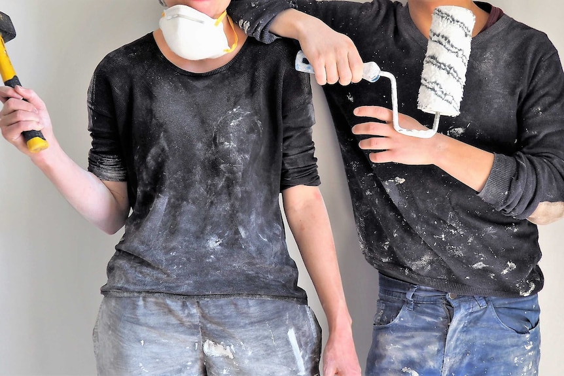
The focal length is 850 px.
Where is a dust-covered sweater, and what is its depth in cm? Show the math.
Position in the image: (202, 169)
Edges: (151, 34), (212, 297)
Size in the image = √((212 − 151)² + (297 − 34)²) = 270 px
True size ≈ 51.3 cm
Depth = focal length × true size ÷ size in the image = 850 × 51.3 ÷ 270 = 161.5 cm
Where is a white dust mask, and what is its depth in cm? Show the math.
Position in the image: (195, 33)
Edges: (159, 21), (235, 48)
Size in the image = √((235 − 159)² + (48 − 21)²) = 81 px
True size ≈ 14.2 cm
Depth = focal length × true size ÷ size in the image = 850 × 14.2 ÷ 81 = 149.0 cm
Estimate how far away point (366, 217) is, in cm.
182.1
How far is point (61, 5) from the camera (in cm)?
186.8
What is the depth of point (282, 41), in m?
1.67
